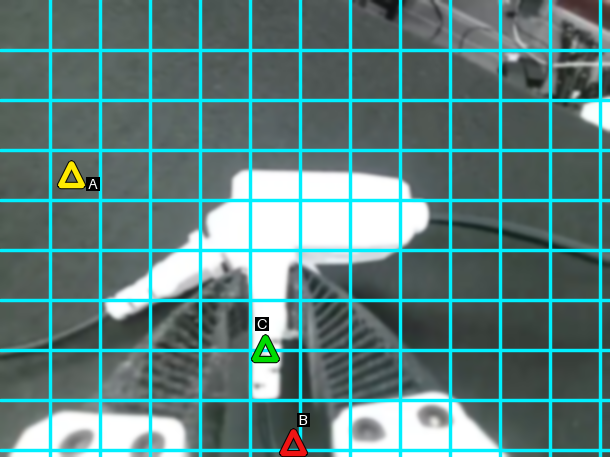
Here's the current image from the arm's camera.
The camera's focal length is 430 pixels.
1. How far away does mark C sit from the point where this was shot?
Mark C sits about 12.3 cm away.
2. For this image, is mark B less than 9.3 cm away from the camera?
no
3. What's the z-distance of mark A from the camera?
Estimated at 16.8 cm.
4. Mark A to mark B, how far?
My estimate is 12.8 cm.
